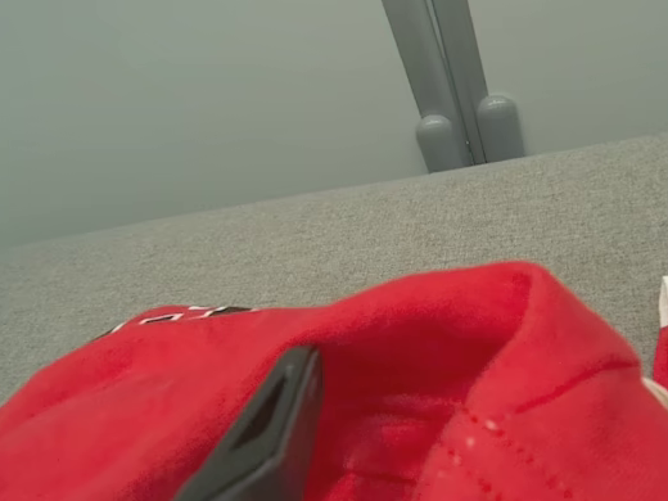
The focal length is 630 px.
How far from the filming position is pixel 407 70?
0.565 metres

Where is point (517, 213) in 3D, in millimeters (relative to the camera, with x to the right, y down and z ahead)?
(82, -17, 278)

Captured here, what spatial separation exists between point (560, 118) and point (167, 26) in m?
0.353

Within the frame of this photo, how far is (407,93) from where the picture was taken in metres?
0.579

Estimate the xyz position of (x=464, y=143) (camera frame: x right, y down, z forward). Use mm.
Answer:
(126, -103, 607)

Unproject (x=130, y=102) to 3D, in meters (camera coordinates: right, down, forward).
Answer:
(-0.187, -0.137, 0.633)

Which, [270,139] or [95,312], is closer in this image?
[95,312]

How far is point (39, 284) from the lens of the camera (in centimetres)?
37.6

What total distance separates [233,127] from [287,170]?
6.5cm

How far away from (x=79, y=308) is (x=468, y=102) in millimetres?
385

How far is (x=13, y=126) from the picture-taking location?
0.671 metres

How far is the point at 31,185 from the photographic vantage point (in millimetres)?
721

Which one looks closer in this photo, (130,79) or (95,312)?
(95,312)

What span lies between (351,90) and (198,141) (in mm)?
165

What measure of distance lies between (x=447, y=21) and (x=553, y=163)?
277 millimetres

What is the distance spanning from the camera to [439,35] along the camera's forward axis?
1.792 ft

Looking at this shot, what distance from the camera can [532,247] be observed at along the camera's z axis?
256 mm

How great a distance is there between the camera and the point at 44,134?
26.53 inches

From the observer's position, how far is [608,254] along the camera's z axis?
239 mm
